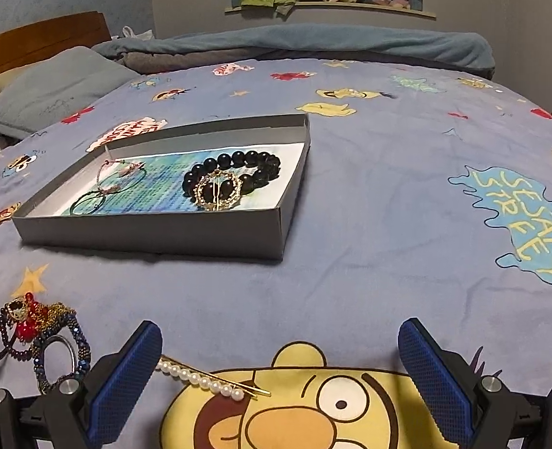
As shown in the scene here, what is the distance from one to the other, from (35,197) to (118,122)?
386mm

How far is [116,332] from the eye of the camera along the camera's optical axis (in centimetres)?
14.6

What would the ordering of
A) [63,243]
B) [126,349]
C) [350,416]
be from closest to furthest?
[126,349], [350,416], [63,243]

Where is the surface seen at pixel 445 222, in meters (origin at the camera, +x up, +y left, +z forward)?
(0.003, -0.125, 0.192)

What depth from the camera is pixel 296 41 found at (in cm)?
102.9

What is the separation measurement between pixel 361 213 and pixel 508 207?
14.1cm

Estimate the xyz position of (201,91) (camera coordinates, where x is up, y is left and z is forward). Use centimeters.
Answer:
(34.3, 18.9, 68.9)

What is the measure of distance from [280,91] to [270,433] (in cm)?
60.9

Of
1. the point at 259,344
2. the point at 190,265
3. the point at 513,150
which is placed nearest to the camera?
the point at 259,344

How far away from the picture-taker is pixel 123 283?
0.576ft

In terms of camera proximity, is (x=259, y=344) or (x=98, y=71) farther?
(x=98, y=71)

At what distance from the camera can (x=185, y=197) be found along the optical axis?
258mm

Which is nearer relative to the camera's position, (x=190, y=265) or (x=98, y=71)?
(x=190, y=265)

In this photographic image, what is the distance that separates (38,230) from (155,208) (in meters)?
0.122

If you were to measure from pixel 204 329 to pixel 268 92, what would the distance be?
0.556m

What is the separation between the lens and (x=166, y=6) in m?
1.869

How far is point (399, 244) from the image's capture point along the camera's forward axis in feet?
0.583

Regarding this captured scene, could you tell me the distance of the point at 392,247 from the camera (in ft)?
0.579

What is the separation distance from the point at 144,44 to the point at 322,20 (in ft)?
4.570

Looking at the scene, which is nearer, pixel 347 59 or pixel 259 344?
pixel 259 344

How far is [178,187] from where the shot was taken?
0.909 ft

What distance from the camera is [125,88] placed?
921 millimetres

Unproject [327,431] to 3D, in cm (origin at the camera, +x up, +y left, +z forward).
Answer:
(-8.5, -2.1, 9.9)
